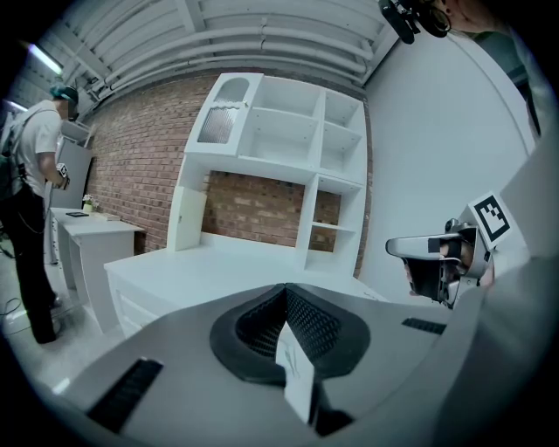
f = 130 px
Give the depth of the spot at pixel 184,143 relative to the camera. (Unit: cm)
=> 83.4 centimetres
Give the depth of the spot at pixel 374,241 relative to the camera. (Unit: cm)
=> 88.8 centimetres
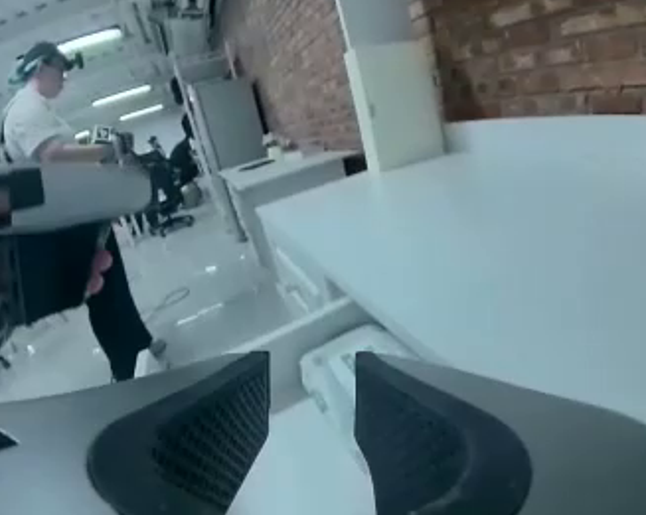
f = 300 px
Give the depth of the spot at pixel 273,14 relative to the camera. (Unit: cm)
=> 148.5 centimetres
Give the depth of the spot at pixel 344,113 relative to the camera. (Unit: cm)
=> 135.1 centimetres
